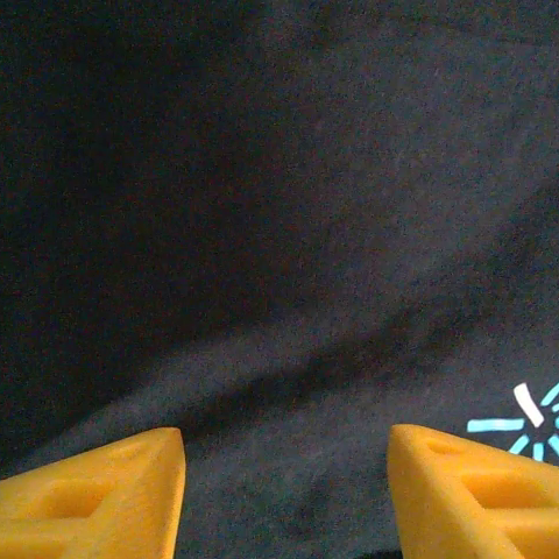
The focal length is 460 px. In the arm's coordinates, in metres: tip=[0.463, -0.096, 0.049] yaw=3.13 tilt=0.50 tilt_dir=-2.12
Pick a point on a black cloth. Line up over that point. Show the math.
Black cloth: at (277, 230)
Spot straight below the gripper: (255, 403)
Offset right in the image ~ 0.006 m
Offset up in the image ~ 0.047 m
Image right, in the arm's axes = (cos(yaw), sin(yaw)) = (cos(3.13), sin(3.13)) = (-1.000, 0.012)
Image up, in the arm's axes = (-sin(yaw), cos(yaw)) = (-0.012, -1.000)
Move = offset right * image right + offset up * image up = 0.006 * (-1.000, 0.012) + 0.047 * (-0.012, -1.000) = (-0.007, -0.047) m
Goal = tip + move = (0.463, -0.096) + (-0.007, -0.047) = (0.456, -0.143) m
Length of the move = sqrt((-0.007)**2 + (-0.047)**2) = 0.048 m
Lined up to begin with (within 0.02 m)? 0.048 >= 0.02, so no
